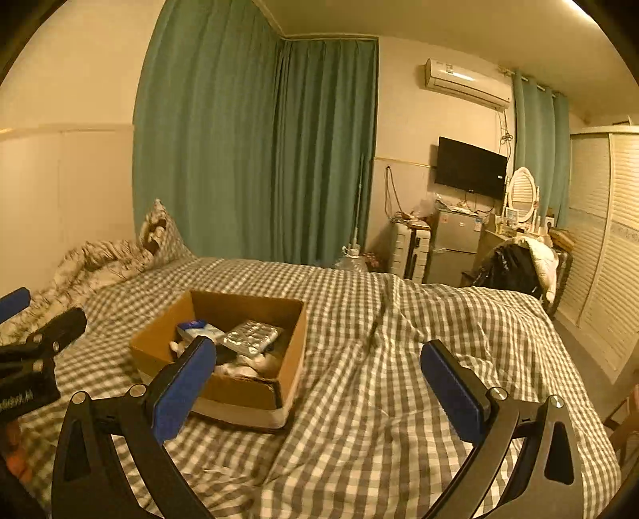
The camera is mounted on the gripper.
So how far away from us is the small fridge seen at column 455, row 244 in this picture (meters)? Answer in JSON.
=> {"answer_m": 1.734}
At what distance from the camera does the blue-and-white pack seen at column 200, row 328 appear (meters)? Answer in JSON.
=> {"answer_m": 0.351}
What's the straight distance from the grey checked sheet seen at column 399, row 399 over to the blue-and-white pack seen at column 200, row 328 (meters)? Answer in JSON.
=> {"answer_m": 0.318}
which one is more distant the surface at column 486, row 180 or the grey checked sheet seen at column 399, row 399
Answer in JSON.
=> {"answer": "surface at column 486, row 180"}
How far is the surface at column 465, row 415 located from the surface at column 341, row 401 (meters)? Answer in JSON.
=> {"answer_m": 0.282}
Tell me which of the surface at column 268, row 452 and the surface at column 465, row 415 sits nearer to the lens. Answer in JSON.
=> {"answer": "surface at column 465, row 415"}
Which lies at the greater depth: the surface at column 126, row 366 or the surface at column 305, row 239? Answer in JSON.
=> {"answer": "surface at column 305, row 239"}
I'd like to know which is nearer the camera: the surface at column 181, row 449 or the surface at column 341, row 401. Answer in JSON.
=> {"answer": "surface at column 181, row 449"}
